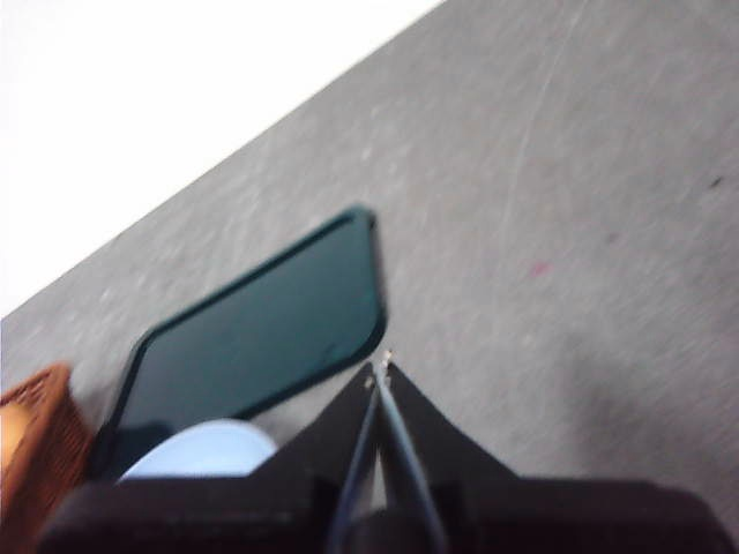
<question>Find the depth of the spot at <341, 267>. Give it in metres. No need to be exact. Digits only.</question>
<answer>0.37</answer>
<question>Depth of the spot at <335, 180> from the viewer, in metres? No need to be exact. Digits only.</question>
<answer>0.48</answer>
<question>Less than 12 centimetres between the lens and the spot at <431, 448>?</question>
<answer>yes</answer>
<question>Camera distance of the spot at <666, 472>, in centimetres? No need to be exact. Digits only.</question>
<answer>18</answer>
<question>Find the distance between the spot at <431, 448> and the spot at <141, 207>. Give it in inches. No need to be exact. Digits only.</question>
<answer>32</answer>
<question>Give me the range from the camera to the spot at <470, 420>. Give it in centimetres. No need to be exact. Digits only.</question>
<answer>24</answer>
